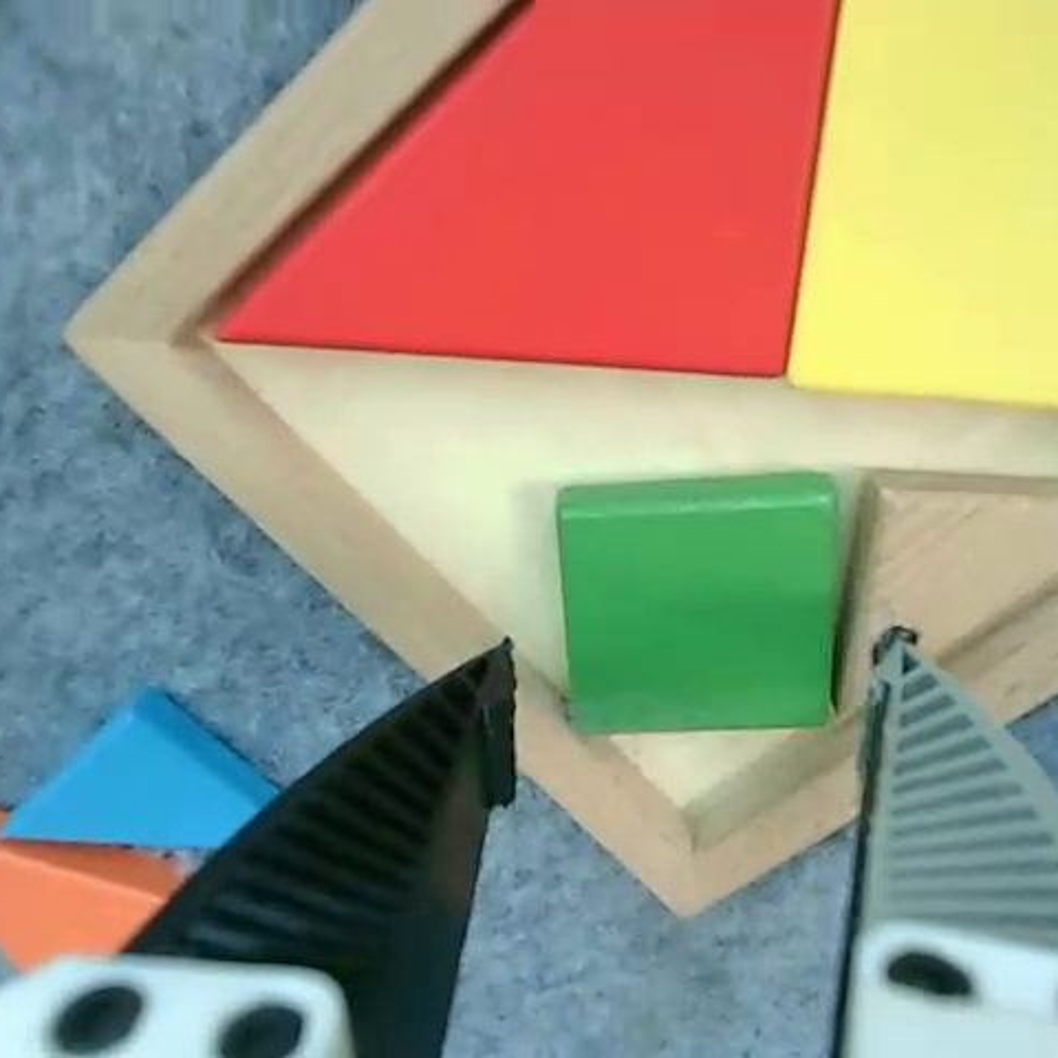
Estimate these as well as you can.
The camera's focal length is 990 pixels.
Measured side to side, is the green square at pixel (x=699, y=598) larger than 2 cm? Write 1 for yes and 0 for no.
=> 1
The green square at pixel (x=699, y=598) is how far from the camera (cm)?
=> Around 13.1 cm.
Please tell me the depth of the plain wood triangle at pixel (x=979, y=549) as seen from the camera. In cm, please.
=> Around 12.8 cm.
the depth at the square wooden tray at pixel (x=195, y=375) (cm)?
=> Around 12.2 cm.
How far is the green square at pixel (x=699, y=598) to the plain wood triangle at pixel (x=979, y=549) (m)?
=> Around 0.036 m.
